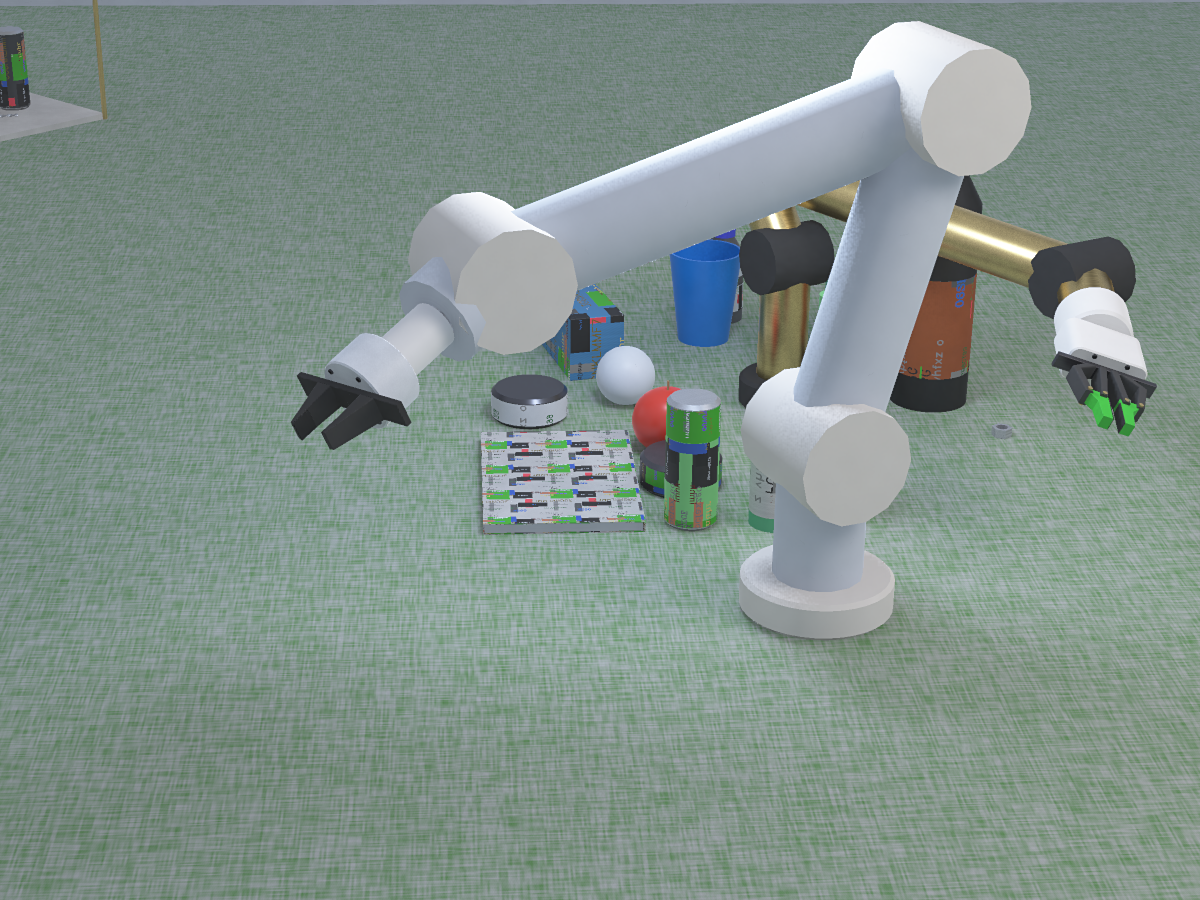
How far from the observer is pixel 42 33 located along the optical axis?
415.4 centimetres

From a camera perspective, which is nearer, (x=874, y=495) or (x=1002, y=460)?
(x=874, y=495)

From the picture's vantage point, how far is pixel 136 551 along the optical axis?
2011 millimetres

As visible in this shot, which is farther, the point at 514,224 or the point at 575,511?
the point at 575,511

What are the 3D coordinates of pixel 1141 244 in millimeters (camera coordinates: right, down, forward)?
(762, -289, 2943)

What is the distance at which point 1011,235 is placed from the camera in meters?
2.127

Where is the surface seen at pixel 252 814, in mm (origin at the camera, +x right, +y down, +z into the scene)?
(-265, 278, 1595)

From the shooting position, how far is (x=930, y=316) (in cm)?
231.3

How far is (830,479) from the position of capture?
1.801 meters

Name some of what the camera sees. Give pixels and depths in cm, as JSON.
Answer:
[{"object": "book", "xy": [559, 483], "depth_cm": 213.9}, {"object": "nut", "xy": [1001, 431], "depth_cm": 228.5}]

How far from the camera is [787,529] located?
1.862m

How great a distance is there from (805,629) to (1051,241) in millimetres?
527

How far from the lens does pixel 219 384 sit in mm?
2416

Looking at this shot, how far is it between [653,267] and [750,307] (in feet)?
0.657

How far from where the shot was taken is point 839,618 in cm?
184.8

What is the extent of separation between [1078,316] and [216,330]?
1.099 meters

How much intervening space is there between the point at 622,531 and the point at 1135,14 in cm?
280.5

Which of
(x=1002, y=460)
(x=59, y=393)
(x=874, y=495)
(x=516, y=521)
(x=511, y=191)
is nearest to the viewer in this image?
(x=874, y=495)
